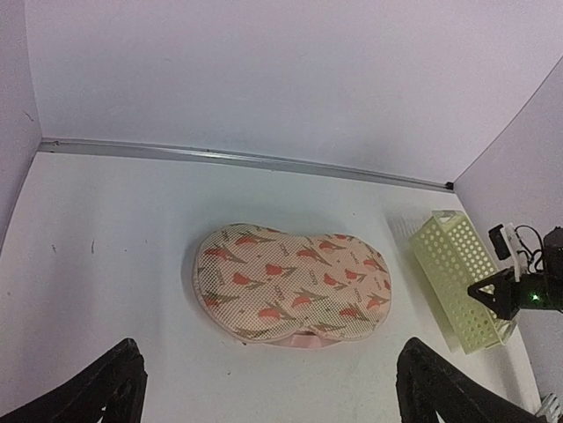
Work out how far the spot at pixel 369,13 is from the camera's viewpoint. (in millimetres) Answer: 403 mm
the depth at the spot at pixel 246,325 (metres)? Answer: 0.337 m
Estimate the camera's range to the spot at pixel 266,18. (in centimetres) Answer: 39.3 cm
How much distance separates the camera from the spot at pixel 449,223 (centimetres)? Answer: 60.3 cm
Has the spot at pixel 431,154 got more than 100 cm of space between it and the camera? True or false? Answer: false
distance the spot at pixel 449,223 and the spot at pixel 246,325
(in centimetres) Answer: 51.7 cm
